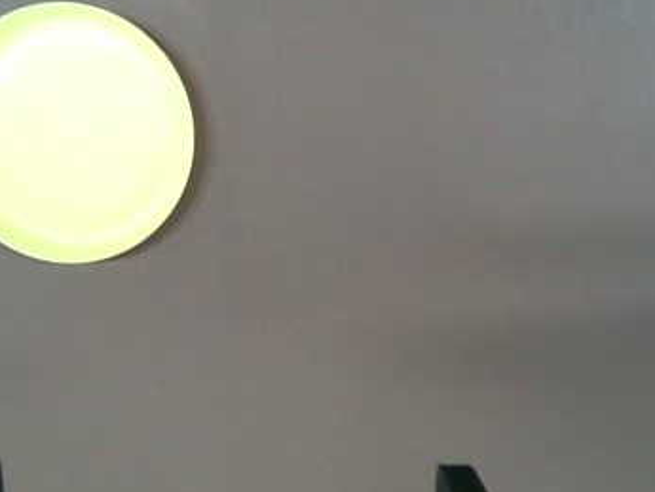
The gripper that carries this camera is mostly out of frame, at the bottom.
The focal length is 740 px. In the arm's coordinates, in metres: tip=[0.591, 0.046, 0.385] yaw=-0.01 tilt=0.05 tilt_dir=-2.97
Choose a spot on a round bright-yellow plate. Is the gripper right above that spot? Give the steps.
Round bright-yellow plate: pixel (67, 128)
Spot straight below the gripper: (281, 234)
Error right in the picture ≈ -0.153 m
Error up in the picture ≈ 0.078 m
Picture right, in the arm's axes = (cos(yaw), sin(yaw)) = (cos(-0.01), sin(-0.01)) = (1.000, -0.010)
Picture up, in the arm's axes = (-sin(yaw), cos(yaw)) = (0.010, 1.000)
Move = error right × picture right + error up × picture up = -0.153 × (1.000, -0.010) + 0.078 × (0.010, 1.000) = (-0.152, 0.080) m
Goal = tip + move = (0.591, 0.046) + (-0.152, 0.080) = (0.439, 0.126) m
Length of the move = √((-0.152)² + 0.080²) = 0.172 m
Lined up (within 0.02 m)? 0.172 ≥ 0.02, so no
